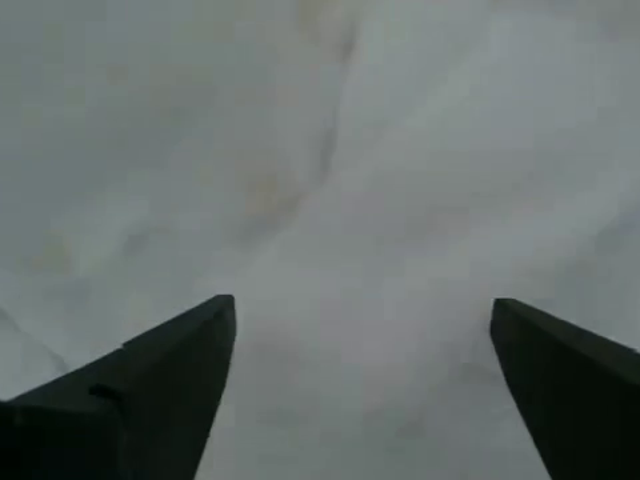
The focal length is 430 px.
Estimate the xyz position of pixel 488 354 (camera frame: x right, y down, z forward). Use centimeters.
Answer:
(8.2, 5.5, 20.8)

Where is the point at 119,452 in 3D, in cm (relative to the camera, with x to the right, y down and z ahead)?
(-2.7, 2.8, 5.7)

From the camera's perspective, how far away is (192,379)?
0.261 ft

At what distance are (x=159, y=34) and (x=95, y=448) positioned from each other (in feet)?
0.768

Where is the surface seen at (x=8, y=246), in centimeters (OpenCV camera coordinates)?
(-18.2, 0.4, 25.1)

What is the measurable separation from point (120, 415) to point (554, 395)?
7.5 cm

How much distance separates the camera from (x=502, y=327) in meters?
0.102

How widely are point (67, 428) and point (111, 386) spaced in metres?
0.012

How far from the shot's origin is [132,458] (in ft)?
0.199

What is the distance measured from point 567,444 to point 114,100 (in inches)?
10.44

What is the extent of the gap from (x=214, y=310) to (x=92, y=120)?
0.210 meters

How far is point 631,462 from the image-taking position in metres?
0.064

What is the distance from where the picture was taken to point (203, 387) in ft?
0.279

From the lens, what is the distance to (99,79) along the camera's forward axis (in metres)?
0.253

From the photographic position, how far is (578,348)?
7.5 centimetres

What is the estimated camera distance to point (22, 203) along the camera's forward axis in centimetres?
25.2

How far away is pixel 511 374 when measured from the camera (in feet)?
0.318

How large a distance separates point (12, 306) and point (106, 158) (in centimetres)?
10.1

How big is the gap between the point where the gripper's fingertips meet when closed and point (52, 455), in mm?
75
